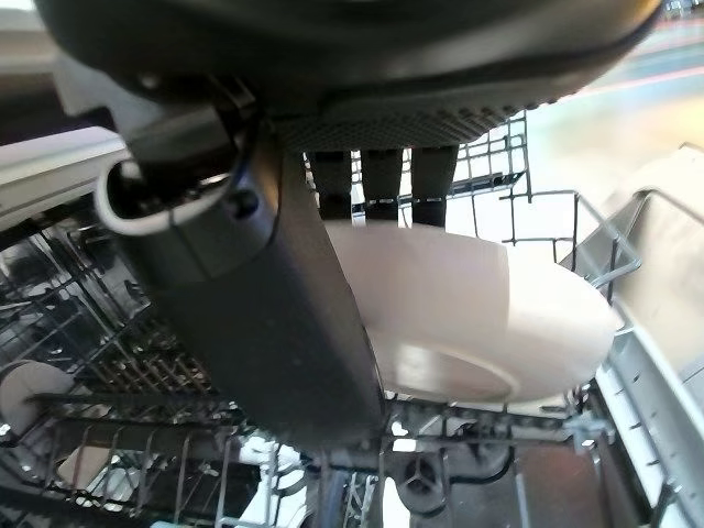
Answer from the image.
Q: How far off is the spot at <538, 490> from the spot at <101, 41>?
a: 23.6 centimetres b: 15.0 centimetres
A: a
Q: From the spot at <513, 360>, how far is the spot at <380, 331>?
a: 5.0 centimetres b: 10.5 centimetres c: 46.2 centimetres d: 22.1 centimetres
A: a
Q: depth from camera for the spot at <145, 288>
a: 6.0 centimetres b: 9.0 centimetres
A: a
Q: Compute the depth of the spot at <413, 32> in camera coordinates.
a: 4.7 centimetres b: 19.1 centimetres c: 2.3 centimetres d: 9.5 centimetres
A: a
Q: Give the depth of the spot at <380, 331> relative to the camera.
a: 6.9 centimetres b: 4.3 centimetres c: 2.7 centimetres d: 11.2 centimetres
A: d
